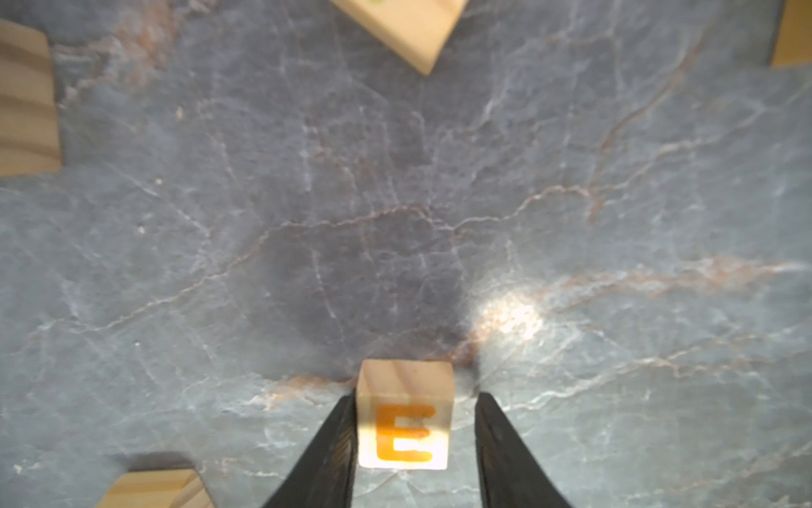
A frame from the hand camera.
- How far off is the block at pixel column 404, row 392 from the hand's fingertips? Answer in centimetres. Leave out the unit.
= 1.4
